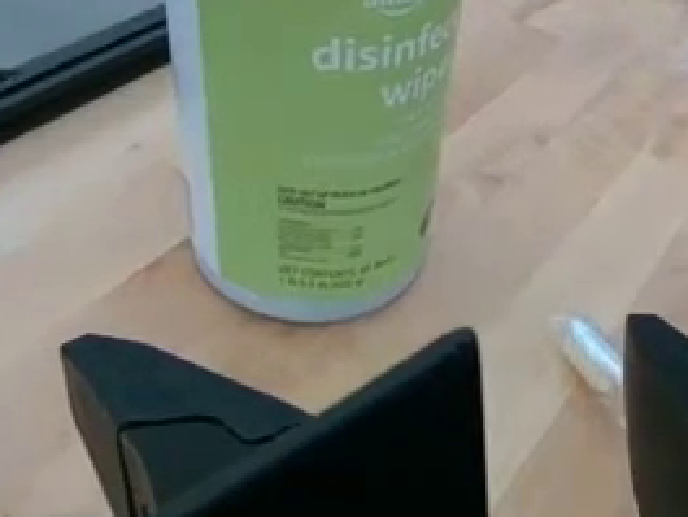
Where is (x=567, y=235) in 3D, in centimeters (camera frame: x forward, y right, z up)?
(43.3, 11.7, 1.2)

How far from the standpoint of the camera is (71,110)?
49.1cm

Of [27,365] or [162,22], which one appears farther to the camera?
[162,22]

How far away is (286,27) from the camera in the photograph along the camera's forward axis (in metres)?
0.277

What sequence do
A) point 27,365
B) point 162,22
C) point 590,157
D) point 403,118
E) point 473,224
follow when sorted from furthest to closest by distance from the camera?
point 162,22, point 590,157, point 473,224, point 27,365, point 403,118

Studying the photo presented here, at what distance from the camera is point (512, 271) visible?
0.414 metres

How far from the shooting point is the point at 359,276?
1.198ft

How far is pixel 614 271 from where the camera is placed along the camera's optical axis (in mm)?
415

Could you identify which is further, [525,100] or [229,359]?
[525,100]

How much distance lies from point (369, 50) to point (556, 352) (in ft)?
0.568

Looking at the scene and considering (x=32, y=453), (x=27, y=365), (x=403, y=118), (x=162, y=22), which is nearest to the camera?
(x=403, y=118)

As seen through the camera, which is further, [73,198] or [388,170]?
[73,198]

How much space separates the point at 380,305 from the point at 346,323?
0.66 inches

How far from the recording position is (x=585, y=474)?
0.336 m

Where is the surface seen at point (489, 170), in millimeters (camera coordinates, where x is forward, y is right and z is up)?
(469, 82, 50)

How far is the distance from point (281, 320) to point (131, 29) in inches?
8.75

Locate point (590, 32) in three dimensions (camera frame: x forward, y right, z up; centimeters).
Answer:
(58.3, 17.7, 16.4)

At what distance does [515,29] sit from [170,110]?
9.56 inches

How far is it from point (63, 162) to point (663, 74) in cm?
37.7

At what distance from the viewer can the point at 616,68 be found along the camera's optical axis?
1.805ft

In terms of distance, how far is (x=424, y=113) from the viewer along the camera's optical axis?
31.8cm

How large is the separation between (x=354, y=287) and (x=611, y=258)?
0.468 feet

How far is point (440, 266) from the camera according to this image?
0.416 meters
